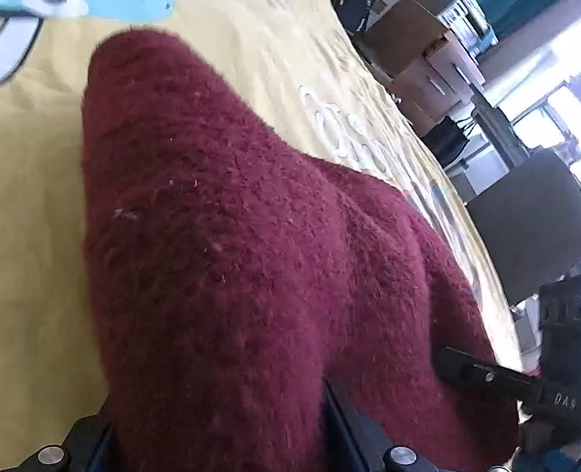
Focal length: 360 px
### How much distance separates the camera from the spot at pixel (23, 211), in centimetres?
It's roughly 13.3 centimetres from the lens.

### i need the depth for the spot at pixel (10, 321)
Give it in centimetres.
That's 10.7 centimetres.

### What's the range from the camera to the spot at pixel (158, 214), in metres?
Around 0.089 metres.

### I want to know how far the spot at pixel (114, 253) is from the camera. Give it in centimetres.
It's 8.5 centimetres away.

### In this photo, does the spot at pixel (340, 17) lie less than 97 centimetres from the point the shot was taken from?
no

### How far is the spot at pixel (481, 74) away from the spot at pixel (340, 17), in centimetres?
About 85.6 centimetres.

